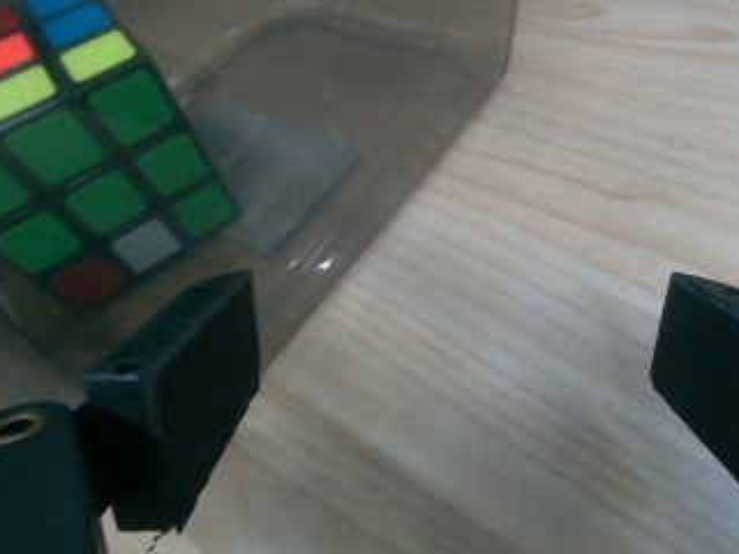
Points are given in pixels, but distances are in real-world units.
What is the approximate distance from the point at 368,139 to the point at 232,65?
8.3 cm

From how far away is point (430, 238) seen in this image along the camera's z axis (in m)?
0.15

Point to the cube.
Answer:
(65, 148)

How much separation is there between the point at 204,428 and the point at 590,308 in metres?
0.10

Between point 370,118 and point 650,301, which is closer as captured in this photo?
point 650,301

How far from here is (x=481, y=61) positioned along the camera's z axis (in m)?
0.19

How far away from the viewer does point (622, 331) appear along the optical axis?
12.1 cm

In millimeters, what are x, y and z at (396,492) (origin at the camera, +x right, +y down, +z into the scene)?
(6, 48, 111)

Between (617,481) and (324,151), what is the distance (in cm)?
13.4

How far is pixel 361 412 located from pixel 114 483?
65mm

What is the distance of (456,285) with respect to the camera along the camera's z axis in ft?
0.45

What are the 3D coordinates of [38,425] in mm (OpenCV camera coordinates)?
(-38, 17, 61)

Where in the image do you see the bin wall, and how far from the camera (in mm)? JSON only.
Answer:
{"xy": [426, 128], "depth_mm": 177}

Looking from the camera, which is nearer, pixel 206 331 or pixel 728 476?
pixel 206 331

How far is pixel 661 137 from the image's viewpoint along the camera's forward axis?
6.11 inches

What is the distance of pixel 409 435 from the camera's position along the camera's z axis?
0.12 m

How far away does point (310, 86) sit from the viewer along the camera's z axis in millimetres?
202

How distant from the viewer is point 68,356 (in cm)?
14.8

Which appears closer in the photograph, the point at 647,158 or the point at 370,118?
the point at 647,158
